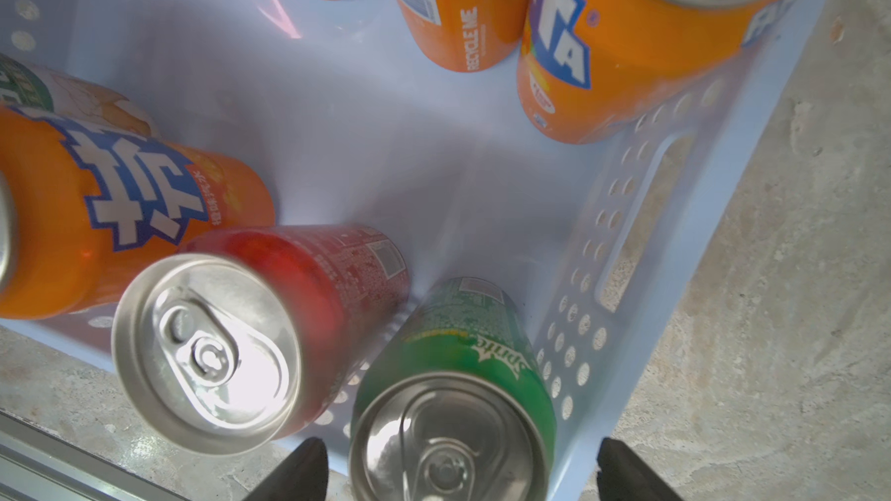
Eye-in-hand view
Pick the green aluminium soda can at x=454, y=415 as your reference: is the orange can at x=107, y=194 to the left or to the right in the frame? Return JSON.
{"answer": "left"}
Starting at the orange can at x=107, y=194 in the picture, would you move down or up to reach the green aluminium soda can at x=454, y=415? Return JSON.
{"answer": "down"}
